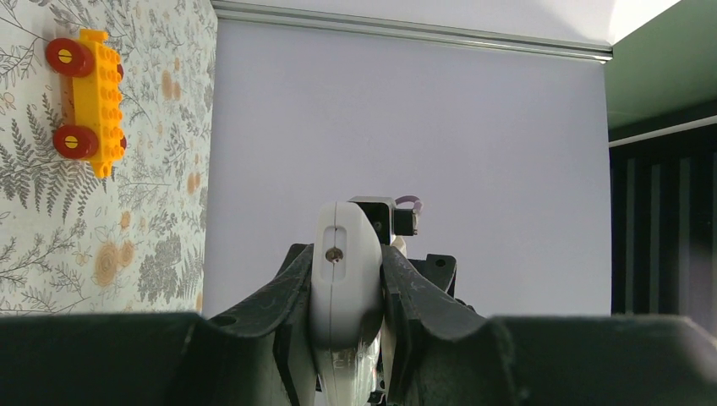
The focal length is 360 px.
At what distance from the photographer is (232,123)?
78.0cm

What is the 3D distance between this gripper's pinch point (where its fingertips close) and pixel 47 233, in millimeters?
273

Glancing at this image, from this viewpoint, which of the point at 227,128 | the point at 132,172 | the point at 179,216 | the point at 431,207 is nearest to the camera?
the point at 132,172

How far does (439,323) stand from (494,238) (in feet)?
2.711

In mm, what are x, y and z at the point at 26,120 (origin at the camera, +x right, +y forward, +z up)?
(-236, 254, 61)

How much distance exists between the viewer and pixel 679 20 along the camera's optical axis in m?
1.244

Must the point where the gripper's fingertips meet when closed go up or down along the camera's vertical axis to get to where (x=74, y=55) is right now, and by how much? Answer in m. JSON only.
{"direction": "up", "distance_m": 0.134}

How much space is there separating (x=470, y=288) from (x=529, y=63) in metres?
0.557

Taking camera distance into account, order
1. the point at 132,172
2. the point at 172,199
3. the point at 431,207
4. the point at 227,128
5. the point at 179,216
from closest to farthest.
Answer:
the point at 132,172 < the point at 172,199 < the point at 179,216 < the point at 227,128 < the point at 431,207

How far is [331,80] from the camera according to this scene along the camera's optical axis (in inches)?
32.08

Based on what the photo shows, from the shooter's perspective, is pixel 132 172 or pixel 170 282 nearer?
pixel 132 172

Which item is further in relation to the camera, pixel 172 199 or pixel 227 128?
pixel 227 128

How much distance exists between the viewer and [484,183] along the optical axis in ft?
2.777

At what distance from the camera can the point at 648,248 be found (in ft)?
6.446

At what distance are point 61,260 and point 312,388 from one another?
30.3cm

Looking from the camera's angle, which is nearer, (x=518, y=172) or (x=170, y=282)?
(x=170, y=282)

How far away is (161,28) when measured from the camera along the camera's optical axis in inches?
18.70

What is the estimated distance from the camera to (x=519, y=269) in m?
0.846

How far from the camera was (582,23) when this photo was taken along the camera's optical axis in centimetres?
80.0

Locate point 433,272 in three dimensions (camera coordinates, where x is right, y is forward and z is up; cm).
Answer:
(5.0, 25.1, -4.5)

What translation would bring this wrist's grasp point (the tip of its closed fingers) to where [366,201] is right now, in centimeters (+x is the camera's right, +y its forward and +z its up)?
(0.8, 16.0, 2.3)

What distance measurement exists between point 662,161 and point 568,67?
4.952ft

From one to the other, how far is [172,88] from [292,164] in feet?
1.014

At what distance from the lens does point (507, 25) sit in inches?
32.33

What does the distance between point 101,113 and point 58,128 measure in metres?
0.031

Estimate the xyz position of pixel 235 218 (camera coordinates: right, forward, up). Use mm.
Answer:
(-265, 771, -25)

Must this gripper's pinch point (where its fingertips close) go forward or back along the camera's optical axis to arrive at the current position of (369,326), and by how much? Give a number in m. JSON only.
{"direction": "back", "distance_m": 0.046}
